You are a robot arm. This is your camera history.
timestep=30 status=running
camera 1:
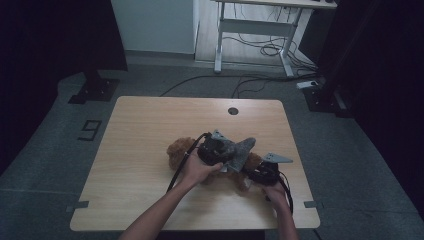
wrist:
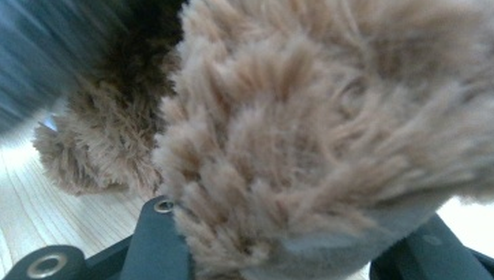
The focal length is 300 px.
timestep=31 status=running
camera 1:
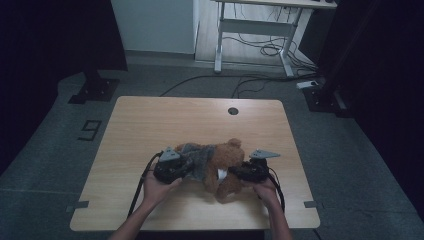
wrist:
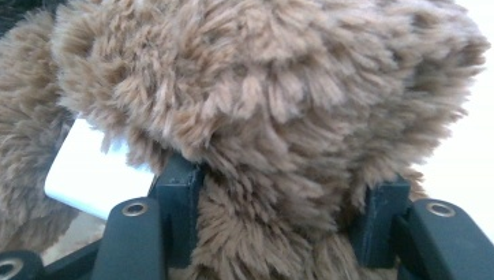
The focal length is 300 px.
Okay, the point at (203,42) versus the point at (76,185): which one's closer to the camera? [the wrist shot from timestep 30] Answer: point at (203,42)
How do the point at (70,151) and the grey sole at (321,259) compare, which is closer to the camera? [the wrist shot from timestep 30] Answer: grey sole at (321,259)
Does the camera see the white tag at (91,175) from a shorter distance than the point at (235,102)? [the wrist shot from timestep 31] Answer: Nope.
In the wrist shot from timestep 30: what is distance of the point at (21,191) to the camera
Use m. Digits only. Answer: 0.226
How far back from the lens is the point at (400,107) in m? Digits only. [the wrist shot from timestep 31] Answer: 0.075
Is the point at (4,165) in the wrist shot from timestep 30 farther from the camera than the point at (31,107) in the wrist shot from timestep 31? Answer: Yep.
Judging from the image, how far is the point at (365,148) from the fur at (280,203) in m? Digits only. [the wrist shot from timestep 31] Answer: 0.026
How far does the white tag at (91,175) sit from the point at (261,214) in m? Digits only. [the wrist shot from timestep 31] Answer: 0.066
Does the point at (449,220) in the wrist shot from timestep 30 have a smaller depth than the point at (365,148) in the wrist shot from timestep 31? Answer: Nope.
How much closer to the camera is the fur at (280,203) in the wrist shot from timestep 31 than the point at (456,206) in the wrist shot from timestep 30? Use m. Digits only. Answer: 0.052
